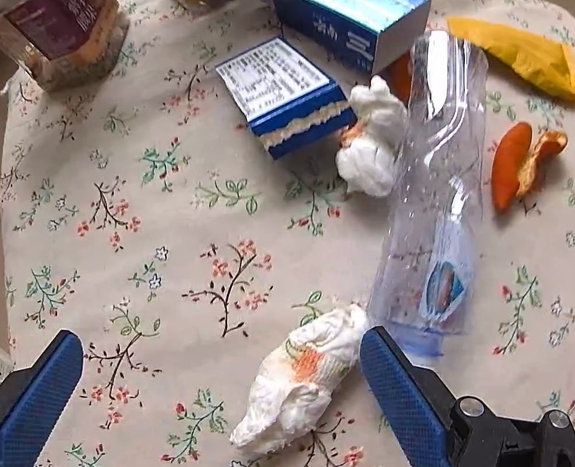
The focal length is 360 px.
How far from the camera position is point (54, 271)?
0.216 meters

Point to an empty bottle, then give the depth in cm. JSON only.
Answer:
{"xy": [432, 201], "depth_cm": 15.3}

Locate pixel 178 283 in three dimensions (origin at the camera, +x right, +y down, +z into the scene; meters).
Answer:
(-0.064, 0.030, 0.205)

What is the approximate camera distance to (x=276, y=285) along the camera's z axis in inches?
7.75

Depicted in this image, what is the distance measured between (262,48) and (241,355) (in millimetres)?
206

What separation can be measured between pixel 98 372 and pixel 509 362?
24.9 cm

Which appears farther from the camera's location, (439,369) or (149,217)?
(149,217)

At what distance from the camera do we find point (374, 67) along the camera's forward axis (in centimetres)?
21.6

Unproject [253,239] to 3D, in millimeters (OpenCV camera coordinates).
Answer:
(-20, 4, 207)

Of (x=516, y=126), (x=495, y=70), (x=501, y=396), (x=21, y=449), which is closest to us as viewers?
(x=21, y=449)

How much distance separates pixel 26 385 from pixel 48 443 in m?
0.181

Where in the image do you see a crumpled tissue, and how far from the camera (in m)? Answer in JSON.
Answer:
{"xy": [302, 383], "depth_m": 0.151}

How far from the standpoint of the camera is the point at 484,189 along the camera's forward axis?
200 mm

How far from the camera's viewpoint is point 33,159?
0.834ft

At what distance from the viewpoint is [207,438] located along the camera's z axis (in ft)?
0.568

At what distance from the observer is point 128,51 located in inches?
10.85

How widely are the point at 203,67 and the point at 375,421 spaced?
268mm

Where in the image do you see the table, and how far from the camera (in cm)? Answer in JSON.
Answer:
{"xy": [171, 259], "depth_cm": 21.0}

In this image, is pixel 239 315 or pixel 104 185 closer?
pixel 239 315

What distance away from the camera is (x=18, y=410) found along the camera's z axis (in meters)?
0.058
